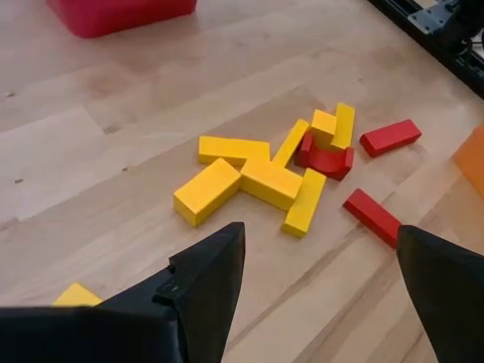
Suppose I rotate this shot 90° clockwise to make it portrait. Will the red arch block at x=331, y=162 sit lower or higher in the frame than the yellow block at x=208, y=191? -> lower
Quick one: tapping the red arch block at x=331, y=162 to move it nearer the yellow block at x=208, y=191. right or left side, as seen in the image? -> right
